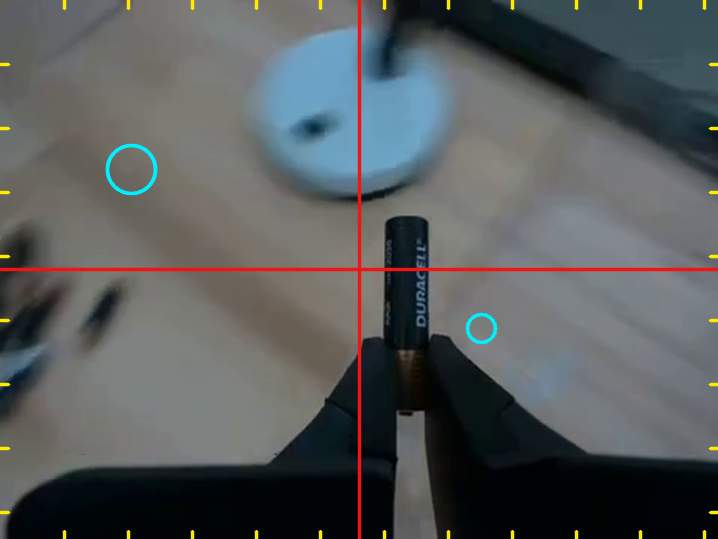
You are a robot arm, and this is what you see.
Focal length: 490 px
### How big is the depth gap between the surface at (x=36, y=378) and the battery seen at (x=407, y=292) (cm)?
Approx. 17.7 cm

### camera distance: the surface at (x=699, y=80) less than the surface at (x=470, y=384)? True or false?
False

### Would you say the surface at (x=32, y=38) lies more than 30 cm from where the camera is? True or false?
True

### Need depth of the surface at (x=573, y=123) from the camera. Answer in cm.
Approx. 34.6 cm

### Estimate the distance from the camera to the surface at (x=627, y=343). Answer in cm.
Approx. 28.8 cm

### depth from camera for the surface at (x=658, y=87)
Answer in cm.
Approx. 33.4 cm

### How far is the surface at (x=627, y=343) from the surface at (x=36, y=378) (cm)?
Approx. 34.9 cm

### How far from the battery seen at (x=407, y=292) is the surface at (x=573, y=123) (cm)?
Approx. 29.9 cm

